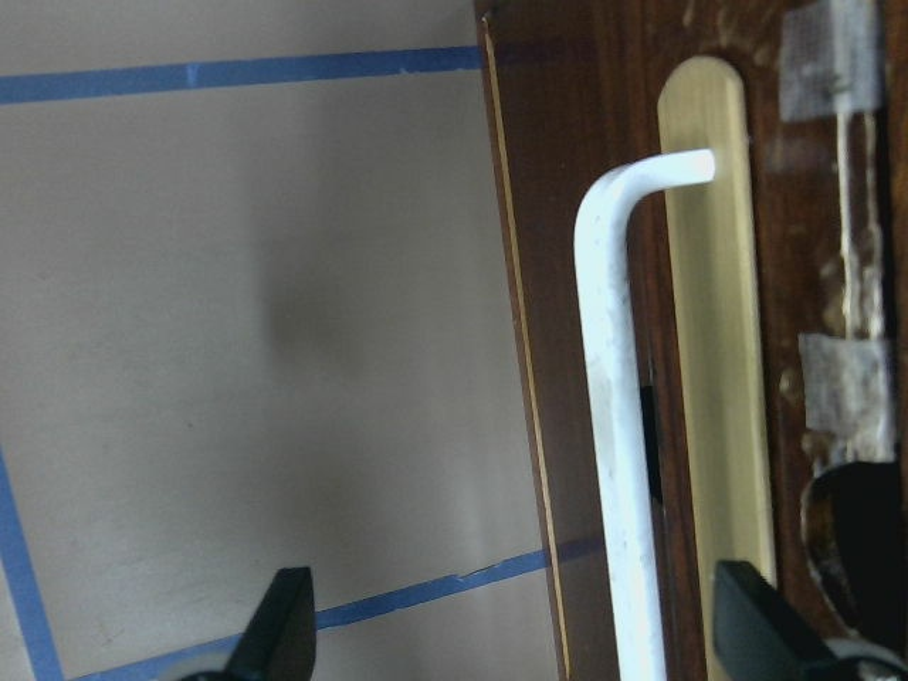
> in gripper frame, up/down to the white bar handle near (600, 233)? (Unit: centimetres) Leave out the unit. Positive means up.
+8.3
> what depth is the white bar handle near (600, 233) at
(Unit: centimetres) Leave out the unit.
14.8
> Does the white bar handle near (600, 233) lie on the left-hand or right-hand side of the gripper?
right
